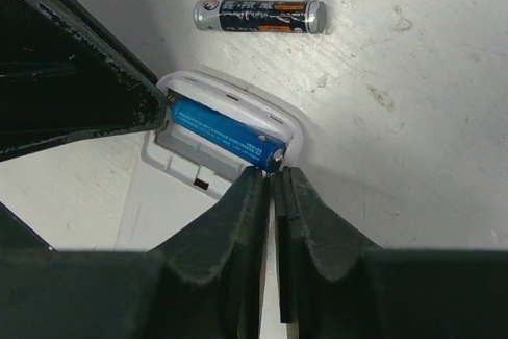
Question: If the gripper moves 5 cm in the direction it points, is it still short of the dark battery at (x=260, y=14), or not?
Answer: no

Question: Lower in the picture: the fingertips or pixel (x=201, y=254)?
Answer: pixel (x=201, y=254)

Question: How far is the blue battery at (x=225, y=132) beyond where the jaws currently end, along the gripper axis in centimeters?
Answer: 1.0

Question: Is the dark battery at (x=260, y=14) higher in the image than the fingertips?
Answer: yes

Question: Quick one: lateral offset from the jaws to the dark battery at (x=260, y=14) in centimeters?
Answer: left: 0.3

